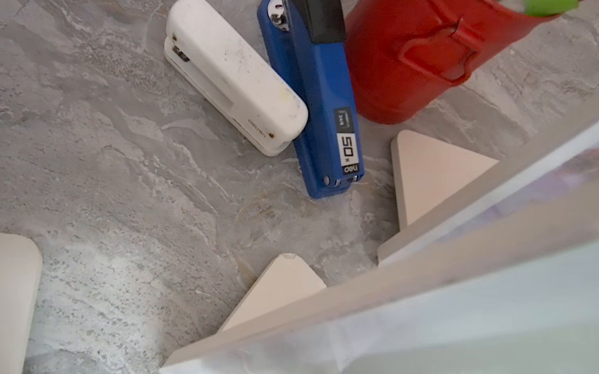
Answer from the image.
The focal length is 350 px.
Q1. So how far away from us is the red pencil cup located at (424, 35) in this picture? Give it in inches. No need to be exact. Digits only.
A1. 9

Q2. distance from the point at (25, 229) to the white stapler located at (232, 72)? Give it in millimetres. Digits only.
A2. 145

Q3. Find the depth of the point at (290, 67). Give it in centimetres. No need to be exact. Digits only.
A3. 26

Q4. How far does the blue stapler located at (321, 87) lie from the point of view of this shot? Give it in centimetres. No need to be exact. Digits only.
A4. 23

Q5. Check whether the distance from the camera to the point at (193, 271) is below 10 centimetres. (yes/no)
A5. no

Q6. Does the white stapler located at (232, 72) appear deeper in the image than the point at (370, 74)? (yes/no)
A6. no

